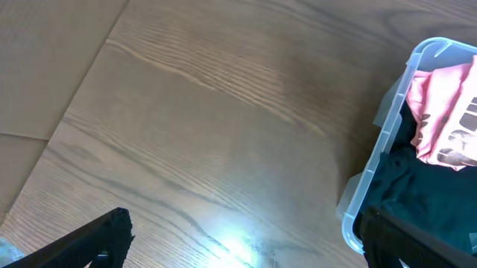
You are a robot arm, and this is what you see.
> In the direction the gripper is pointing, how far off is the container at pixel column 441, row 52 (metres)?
0.256
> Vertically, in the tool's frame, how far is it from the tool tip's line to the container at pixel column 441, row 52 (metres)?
up 0.031
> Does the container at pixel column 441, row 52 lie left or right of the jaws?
right
